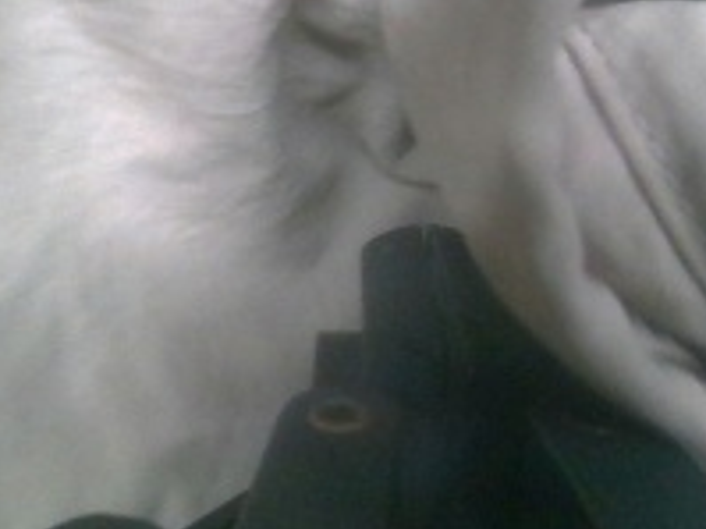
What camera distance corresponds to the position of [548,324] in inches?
3.28

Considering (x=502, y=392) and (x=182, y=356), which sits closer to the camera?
(x=502, y=392)

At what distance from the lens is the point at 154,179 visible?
0.429ft

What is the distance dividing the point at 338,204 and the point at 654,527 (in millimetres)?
77

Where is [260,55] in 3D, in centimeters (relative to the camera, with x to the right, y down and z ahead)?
(-1.6, -3.5, 12.8)

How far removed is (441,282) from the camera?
9.5 centimetres

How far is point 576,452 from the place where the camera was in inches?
2.71

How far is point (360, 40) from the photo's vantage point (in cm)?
12.5

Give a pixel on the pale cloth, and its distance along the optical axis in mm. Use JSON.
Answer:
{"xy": [37, 285], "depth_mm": 125}

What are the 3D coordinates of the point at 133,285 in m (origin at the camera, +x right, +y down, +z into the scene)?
(-0.036, 0.003, 0.126)

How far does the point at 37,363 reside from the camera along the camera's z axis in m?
0.122

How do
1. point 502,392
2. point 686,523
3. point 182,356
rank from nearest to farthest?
point 686,523, point 502,392, point 182,356

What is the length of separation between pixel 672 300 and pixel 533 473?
2.7cm

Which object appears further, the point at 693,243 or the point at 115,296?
the point at 115,296

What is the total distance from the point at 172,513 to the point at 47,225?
2.05 inches

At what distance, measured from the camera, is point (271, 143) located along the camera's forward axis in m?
0.128

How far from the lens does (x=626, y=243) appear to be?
0.087m

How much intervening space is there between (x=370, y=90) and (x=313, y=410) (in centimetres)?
6.7
